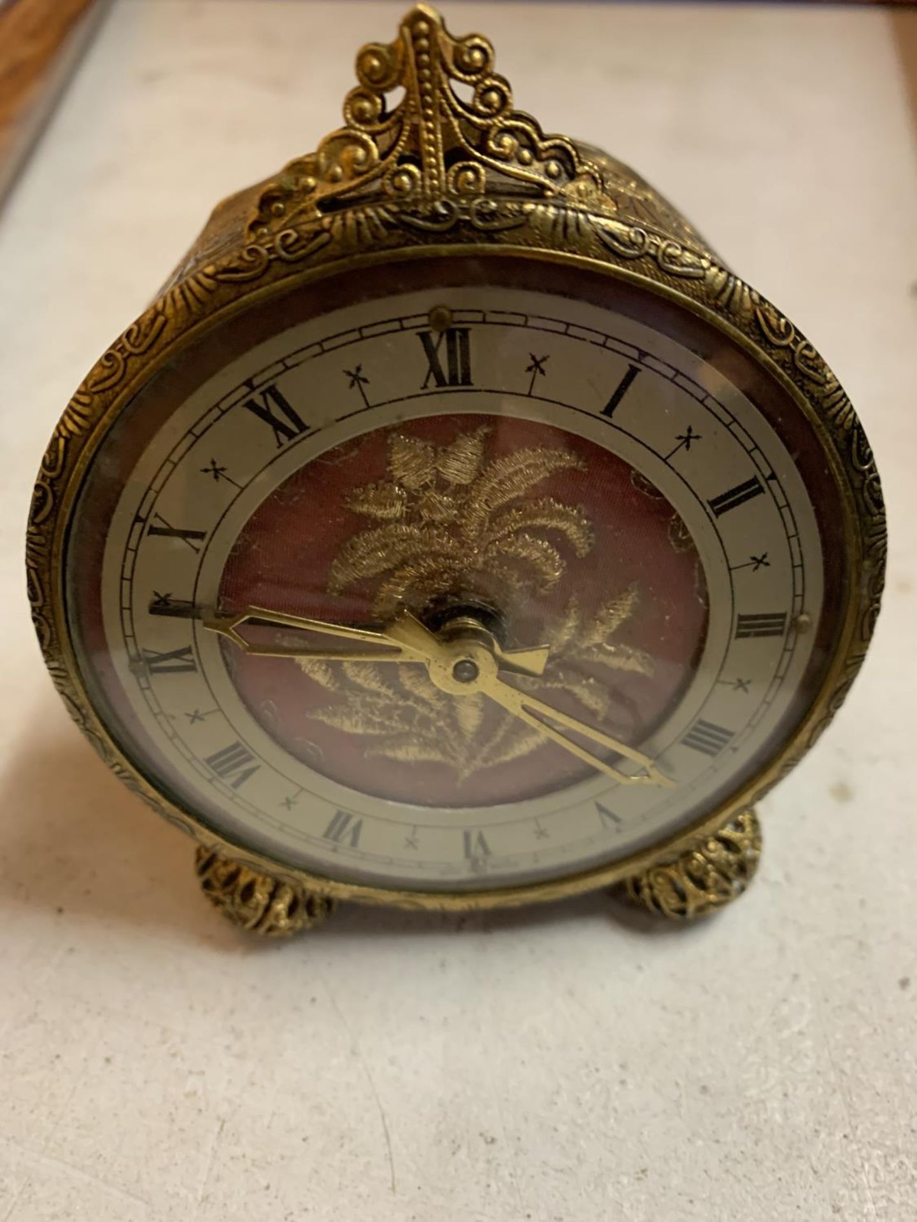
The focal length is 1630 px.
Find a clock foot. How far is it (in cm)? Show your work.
Pixel: (258, 897)
Endpoints: (195, 868), (321, 923)
Apparent size = √((321 − 195)² + (923 − 868)²) = 137 px
Actual size ≈ 1.5 cm
Distance = focal length × actual size / apparent size = 1630 × 1.5 / 137 = 17.8 cm
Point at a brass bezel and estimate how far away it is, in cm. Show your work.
Pixel: (455, 225)
Endpoints: (131, 329), (865, 439)
Apparent size = √((865 − 131)² + (439 − 329)²) = 742 px
Actual size ≈ 6.3 cm
Distance = focal length × actual size / apparent size = 1630 × 6.3 / 742 = 13.8 cm
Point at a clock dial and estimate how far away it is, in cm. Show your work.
Pixel: (454, 578)
Endpoints: (75, 603), (821, 554)
Apparent size = √((821 − 75)² + (603 − 554)²) = 748 px
Actual size ≈ 6.8 cm
Distance = focal length × actual size / apparent size = 1630 × 6.8 / 748 = 14.8 cm
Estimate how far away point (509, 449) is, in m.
0.14
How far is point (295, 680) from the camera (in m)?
0.15
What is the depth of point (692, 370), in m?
0.14
